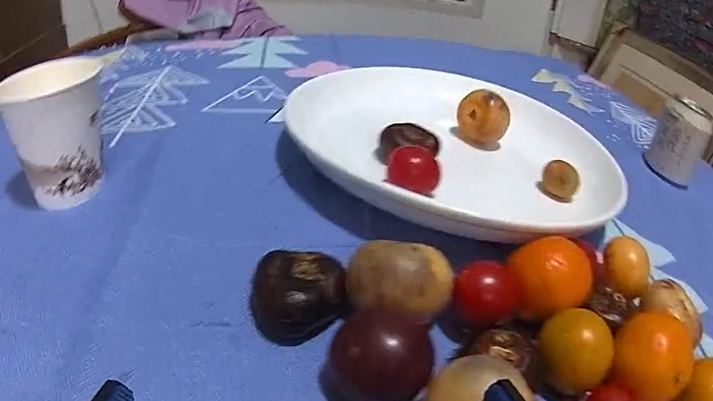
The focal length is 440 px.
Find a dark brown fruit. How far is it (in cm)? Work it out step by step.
Pixel: (296, 289)
Endpoints: (251, 297), (345, 297)
Span in the image = 345 - 251 = 94 px
Actual span: about 4.1 cm
Depth = focal length * actual span / span in the image = 440 * 4.1 / 94 = 19.2 cm
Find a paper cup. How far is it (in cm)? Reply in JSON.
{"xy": [49, 105], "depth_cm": 20.3}
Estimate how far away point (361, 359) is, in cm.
14.9
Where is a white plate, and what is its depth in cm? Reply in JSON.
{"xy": [490, 199], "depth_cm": 27.0}
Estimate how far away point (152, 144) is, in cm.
31.9
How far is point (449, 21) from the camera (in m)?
1.267
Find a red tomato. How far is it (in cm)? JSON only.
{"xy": [486, 289], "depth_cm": 17.7}
